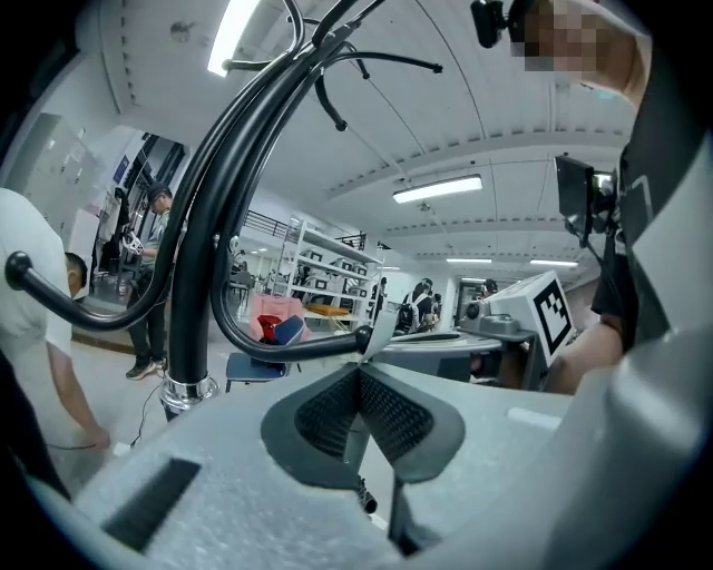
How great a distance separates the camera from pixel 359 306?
3972mm

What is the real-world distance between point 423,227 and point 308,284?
110.67 inches

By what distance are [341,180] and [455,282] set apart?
14.184 ft

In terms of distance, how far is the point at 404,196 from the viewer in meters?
2.160

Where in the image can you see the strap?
(379, 324)

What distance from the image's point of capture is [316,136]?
5.618 feet

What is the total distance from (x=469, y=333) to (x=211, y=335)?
9.832 feet

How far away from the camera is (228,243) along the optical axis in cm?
10.7

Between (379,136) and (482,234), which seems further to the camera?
(482,234)

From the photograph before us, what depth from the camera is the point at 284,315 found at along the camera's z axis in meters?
2.027

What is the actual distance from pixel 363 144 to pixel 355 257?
2.176 metres

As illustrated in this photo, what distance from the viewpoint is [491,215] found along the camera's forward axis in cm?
248.2

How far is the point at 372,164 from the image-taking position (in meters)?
2.100

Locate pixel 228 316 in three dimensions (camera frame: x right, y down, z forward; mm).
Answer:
(-96, 27, 107)

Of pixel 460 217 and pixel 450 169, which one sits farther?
pixel 460 217

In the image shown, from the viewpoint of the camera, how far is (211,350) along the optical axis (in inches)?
66.57

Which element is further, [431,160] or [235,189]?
[431,160]

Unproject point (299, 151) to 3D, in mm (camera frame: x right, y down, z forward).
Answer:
(-837, -1867, 2010)
